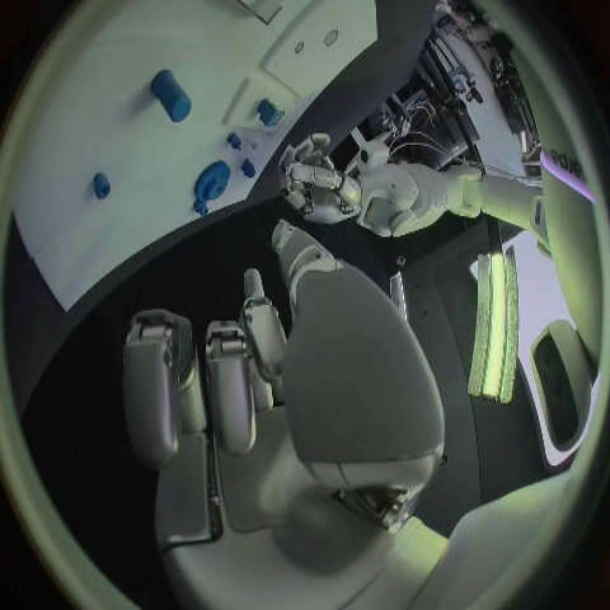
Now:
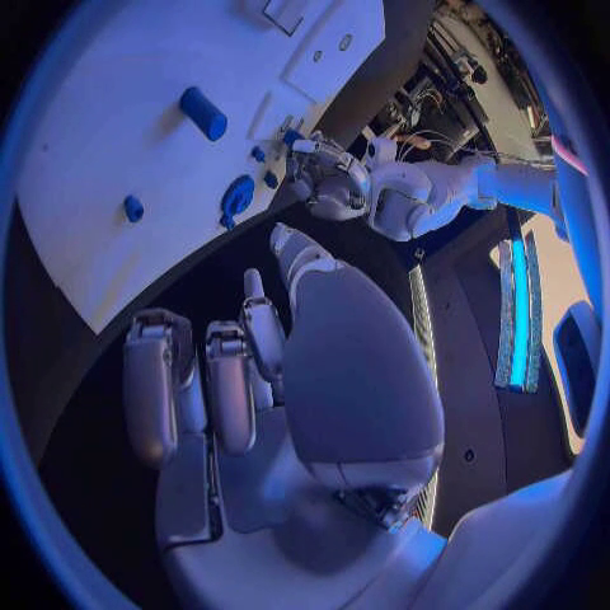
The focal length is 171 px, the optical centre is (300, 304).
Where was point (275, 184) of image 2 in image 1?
[252, 173]
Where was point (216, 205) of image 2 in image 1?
[189, 190]
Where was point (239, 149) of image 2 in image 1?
[213, 134]
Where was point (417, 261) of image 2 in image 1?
[398, 268]
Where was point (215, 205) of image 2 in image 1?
[188, 190]
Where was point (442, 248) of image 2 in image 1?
[424, 258]
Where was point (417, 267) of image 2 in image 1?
[398, 274]
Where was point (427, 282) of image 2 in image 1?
[407, 290]
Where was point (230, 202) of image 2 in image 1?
[203, 188]
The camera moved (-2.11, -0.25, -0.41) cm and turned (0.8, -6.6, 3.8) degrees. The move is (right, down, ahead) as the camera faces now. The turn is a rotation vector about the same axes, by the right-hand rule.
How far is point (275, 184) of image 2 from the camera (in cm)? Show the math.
Same point in image 1: (252, 173)
Lens distortion: too large to triangulate
Depth by eye: about 27.5 cm
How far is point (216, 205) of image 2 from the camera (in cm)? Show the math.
Same point in image 1: (189, 190)
Lens distortion: too large to triangulate
Depth by eye: about 21.6 cm
